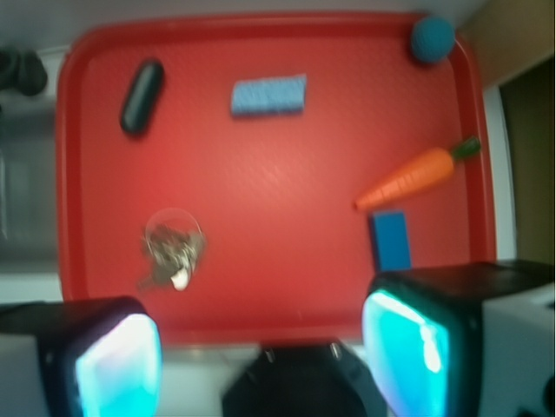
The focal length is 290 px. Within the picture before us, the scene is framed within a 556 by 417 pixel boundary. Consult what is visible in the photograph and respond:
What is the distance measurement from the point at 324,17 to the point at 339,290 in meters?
0.260

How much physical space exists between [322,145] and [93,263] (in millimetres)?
246

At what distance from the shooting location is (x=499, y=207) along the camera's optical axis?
275mm

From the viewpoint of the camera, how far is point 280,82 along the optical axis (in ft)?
0.830

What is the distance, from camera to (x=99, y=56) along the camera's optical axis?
27.1 cm

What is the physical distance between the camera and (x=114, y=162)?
27.0 centimetres

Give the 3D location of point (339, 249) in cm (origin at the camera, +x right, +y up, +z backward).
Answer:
(7.1, -3.5, -26.9)

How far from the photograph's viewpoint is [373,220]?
0.857ft

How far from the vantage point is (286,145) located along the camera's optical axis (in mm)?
271

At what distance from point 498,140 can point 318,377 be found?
29.6 cm

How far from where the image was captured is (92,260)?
0.877 feet

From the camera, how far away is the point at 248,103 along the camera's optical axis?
0.821 ft

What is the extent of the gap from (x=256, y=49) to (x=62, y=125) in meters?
0.199

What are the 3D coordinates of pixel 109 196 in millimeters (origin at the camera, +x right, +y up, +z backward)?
(-148, 15, -269)

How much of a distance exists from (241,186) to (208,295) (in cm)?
10.7

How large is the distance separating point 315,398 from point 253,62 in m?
0.316

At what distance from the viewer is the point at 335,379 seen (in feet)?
0.829

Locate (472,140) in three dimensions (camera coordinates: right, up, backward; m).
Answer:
(0.199, 0.069, -0.261)
